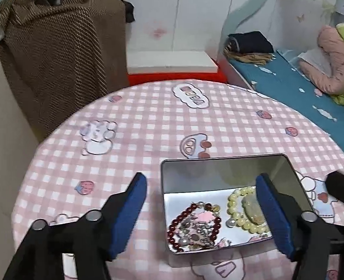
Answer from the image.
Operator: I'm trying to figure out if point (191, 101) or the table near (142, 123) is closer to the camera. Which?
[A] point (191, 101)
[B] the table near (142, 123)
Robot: B
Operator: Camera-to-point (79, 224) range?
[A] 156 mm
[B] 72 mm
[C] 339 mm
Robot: B
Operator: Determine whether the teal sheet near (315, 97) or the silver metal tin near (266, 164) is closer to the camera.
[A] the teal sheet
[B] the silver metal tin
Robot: B
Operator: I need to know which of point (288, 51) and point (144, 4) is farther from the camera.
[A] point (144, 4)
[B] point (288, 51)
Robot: B
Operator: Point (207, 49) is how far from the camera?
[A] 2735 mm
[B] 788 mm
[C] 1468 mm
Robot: C
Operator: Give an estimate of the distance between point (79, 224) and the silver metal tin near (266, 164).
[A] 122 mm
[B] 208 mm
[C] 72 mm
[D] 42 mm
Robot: B
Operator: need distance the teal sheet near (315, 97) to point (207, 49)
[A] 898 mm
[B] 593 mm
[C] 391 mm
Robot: A
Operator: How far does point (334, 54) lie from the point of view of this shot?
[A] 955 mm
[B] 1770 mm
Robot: A
